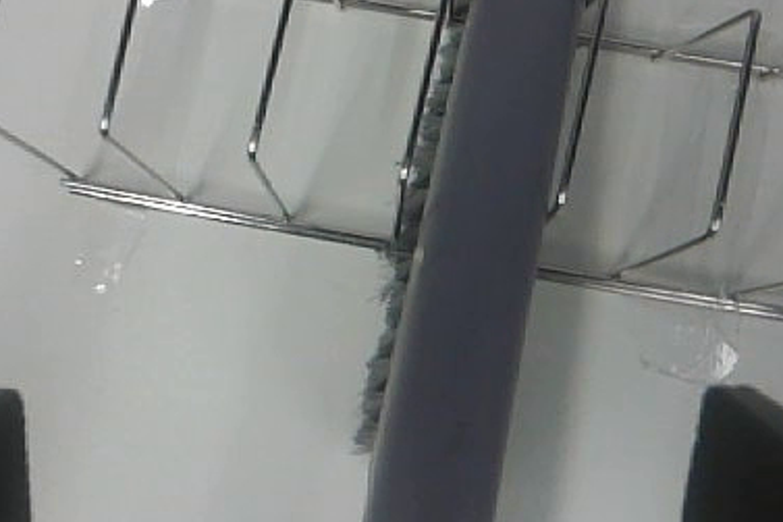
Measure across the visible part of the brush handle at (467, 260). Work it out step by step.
True span ≈ 3.0 cm
Edge pixels: (418, 251), (534, 273)
Apparent span = sqrt((534 - 418)^2 + (273 - 251)^2) = 118 px
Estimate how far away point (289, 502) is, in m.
0.355
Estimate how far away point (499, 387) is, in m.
0.250
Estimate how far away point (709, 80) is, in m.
0.370
